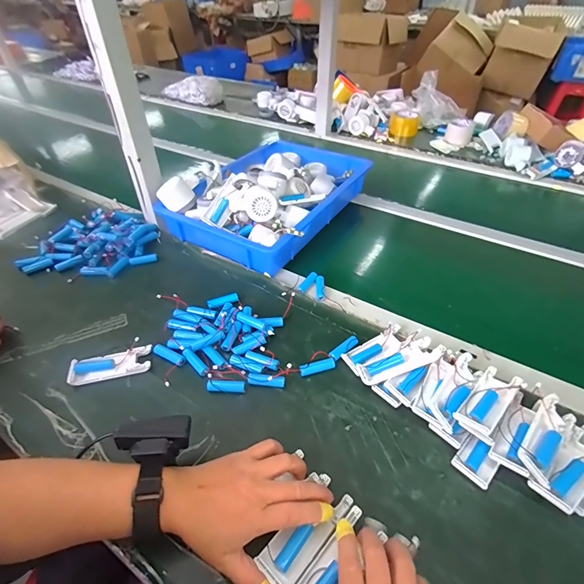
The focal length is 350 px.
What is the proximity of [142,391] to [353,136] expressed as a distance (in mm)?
980

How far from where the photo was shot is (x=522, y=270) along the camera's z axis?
657 millimetres

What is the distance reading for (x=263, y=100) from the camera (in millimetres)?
1303

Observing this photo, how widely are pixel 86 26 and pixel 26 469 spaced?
1.875ft

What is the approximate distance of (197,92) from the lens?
1338mm

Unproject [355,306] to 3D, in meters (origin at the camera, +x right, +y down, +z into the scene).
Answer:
(0.104, 0.024, 0.576)

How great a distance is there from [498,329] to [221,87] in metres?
1.319

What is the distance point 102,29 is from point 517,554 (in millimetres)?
796

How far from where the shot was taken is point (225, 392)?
462mm

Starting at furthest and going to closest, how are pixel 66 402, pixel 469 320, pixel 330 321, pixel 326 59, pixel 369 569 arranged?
pixel 326 59
pixel 469 320
pixel 330 321
pixel 66 402
pixel 369 569

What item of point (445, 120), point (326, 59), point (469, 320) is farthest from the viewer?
point (445, 120)

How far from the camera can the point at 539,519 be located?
356 mm

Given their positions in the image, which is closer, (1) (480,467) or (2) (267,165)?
(1) (480,467)

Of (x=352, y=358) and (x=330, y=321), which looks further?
(x=330, y=321)

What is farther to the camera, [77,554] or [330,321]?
[77,554]

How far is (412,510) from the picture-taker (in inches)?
14.36

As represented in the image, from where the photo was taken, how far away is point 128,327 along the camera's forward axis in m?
0.548

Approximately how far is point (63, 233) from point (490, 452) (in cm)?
79.5

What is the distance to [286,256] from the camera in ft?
2.059

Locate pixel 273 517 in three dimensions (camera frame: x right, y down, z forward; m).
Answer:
(-0.017, 0.207, 0.320)

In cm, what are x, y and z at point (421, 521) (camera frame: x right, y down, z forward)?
(13.3, 23.6, 35.8)

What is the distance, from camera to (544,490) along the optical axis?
0.353m

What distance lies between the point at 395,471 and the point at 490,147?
100.5cm
